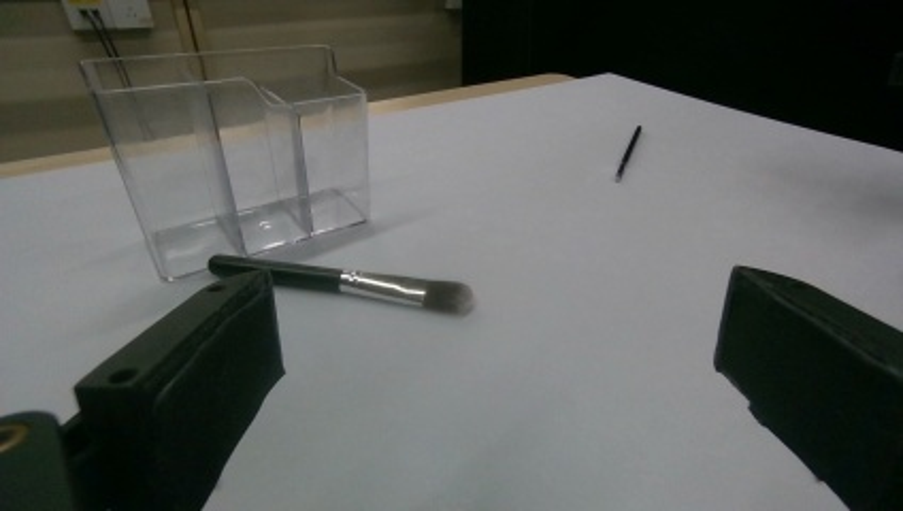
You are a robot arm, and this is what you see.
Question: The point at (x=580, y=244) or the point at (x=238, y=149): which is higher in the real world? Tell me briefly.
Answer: Of the point at (x=580, y=244) and the point at (x=238, y=149), the point at (x=238, y=149) is higher.

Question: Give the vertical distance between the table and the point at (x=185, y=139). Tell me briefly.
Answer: Relative to the table, the height of the point at (x=185, y=139) is 75 mm.

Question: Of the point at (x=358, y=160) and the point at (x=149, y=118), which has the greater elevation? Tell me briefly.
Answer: Of the point at (x=358, y=160) and the point at (x=149, y=118), the point at (x=149, y=118) is higher.

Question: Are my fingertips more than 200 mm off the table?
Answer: Nope

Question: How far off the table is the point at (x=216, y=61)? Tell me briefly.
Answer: The point at (x=216, y=61) is 94 mm above the table.

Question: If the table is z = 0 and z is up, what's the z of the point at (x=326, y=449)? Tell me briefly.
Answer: Measured up from the table, the point at (x=326, y=449) is at 0 mm.

